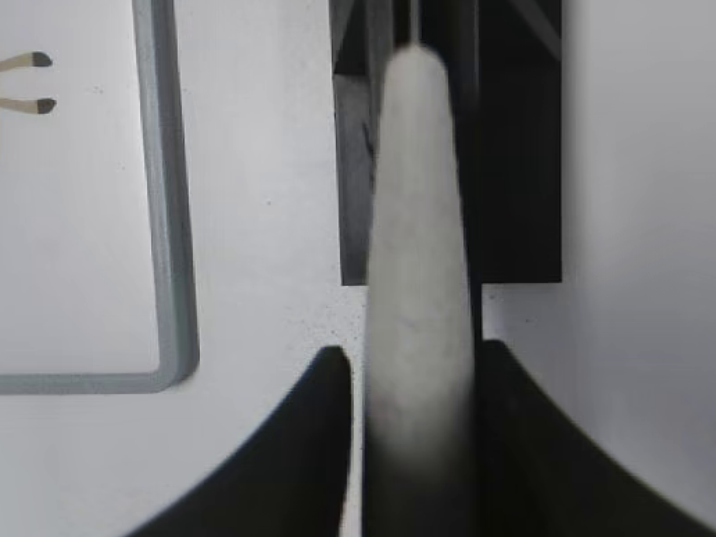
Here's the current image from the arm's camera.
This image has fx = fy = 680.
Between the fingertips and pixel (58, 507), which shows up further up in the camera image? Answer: The fingertips are further up in the camera image.
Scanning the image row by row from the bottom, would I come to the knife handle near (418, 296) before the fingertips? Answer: No.
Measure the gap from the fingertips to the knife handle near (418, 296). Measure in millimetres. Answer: My estimate: 30 mm.
